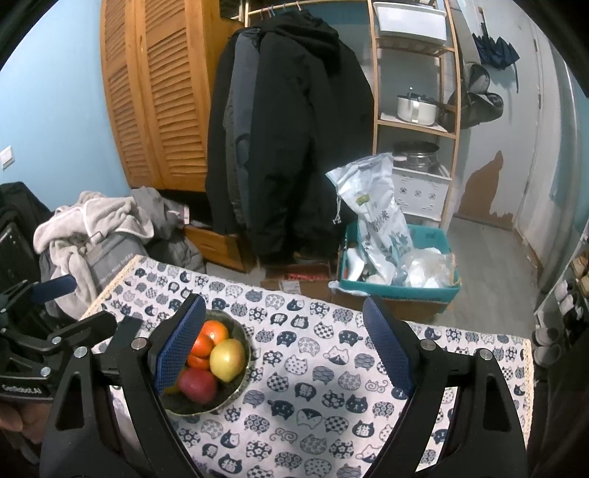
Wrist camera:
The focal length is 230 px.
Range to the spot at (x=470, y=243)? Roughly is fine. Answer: 43 inches, roughly.
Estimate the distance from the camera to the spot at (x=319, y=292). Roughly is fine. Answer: About 31 inches.
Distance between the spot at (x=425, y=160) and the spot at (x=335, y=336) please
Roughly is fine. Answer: Best guess: 27 inches.
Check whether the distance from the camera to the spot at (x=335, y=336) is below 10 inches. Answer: Nope.
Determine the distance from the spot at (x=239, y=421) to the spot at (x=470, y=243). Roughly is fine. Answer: My estimate is 60 inches.
